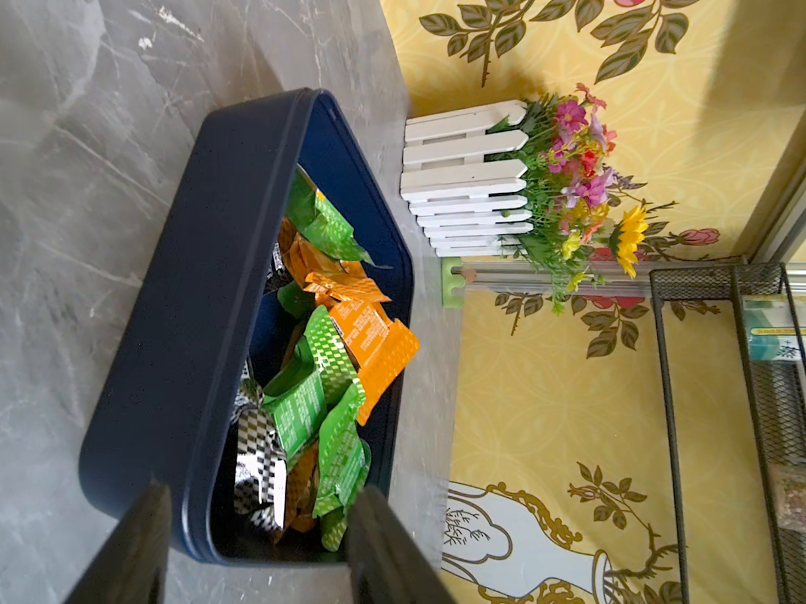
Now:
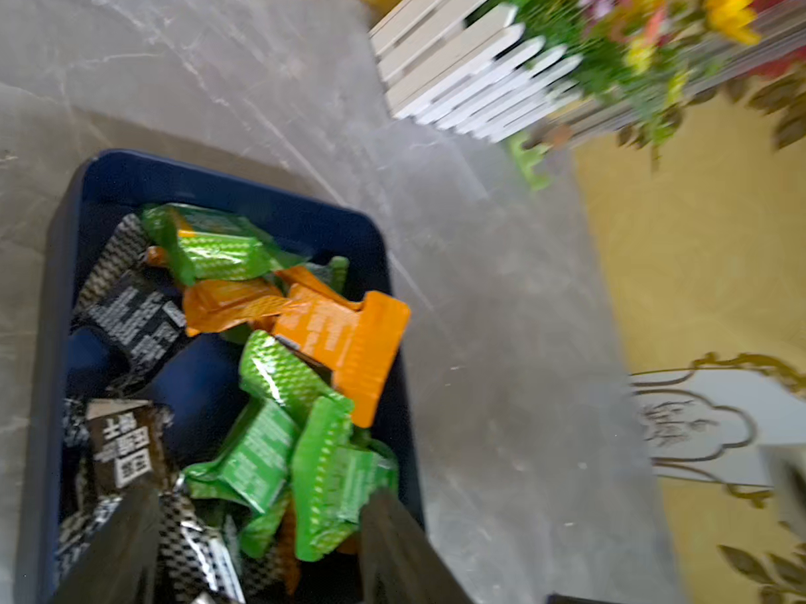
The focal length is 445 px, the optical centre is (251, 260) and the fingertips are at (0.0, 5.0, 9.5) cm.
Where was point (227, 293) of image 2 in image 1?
[322, 261]
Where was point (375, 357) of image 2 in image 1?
[383, 371]
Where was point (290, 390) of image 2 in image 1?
[327, 368]
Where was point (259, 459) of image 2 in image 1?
[297, 413]
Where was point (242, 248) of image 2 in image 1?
[341, 232]
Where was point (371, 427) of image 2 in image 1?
[363, 428]
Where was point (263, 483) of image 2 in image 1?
[294, 435]
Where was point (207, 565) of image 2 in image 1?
[266, 484]
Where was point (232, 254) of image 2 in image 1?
[335, 232]
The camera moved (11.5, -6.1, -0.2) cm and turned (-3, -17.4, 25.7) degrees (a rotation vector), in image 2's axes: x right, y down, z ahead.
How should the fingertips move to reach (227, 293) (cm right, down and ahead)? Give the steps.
Match in image 1: (322, 261)
Lens distortion: small
Corrected for the turn = (322, 261) rotated by (3, 17.4, -25.7) degrees = (455, 171)
Shift in x = 455 - 227 = 228 px
Pixels from centre = 455 - 251 = 204 px
Depth = (focal length · move right - pixels from centre · move ahead) / shift = (445 · 11.5 - 204 · (-0.2)) / 228 = (5117.5 - (-40.8)) / 228 = 5158.3 / 228 = 22.6 cm
Right of the camera = (x - centre x) · depth / focal length = (227 - 251) · 22.6 / 445 = -1.2 cm
Down from the camera = (y - centre y) · depth / focal length = (293 - 260) · 22.6 / 445 = 1.7 cm
From the fingertips = (right, down, depth) - fingertips = (-1.2, 1.7, 22.6) - (0.0, 5.0, 9.5) = (-1.2, -3.3, 13.1) cm
Between the fingers? no
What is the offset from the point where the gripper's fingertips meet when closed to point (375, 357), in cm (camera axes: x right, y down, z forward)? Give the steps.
Match in image 1: (383, 371)
Lens distortion: small
Corrected for the turn = (383, 371) rotated by (3, 17.4, -25.7) degrees = (582, 252)
Shift in x = 582 - 375 = 207 px
Pixels from centre = 582 - 251 = 331 px
Depth = (focal length · move right - pixels from centre · move ahead) / shift = (445 · 11.5 - 331 · (-0.2)) / 207 = (5117.5 - (-66.2)) / 207 = 5183.7 / 207 = 25.0 cm
Right of the camera ≈ 7.0 cm
Down from the camera ≈ 5.1 cm
From the fingertips = (right, down, depth) - fingertips = (7.0, 5.1, 25.0) - (0.0, 5.0, 9.5) = (7.0, 0.1, 15.5) cm
Between the fingers? no
